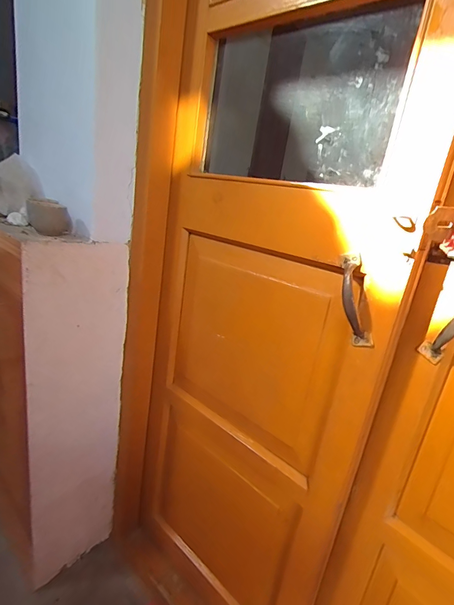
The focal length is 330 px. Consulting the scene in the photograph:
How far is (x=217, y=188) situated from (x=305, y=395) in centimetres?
41.9

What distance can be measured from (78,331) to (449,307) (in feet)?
2.260

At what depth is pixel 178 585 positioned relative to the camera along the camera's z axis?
2.865 ft

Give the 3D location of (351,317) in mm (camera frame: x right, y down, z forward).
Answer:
(177, 22, 476)

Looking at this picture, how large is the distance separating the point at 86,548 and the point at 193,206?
0.969 m

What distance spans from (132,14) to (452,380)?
0.803 m

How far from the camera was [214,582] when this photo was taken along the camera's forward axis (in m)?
0.825

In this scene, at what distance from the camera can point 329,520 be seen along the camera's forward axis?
572 mm

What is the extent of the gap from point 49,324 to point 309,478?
0.588 m

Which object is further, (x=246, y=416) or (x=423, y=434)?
(x=246, y=416)

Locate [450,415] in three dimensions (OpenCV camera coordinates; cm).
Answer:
(31.4, 15.9, 47.0)

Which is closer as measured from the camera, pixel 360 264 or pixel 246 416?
pixel 360 264

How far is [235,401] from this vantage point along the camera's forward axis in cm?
69.4

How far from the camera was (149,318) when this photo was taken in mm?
804

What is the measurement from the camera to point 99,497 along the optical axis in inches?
35.32

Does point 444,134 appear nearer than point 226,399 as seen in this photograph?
Yes

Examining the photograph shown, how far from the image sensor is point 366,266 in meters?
0.470

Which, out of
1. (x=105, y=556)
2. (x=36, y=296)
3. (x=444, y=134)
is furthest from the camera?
(x=105, y=556)

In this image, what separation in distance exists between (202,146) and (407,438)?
64.0cm

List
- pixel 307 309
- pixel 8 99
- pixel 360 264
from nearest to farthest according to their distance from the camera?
pixel 360 264 → pixel 307 309 → pixel 8 99

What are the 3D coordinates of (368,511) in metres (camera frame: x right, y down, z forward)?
(0.240, 0.354, 0.565)

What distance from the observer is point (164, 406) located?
851 mm

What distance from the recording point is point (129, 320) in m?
0.786
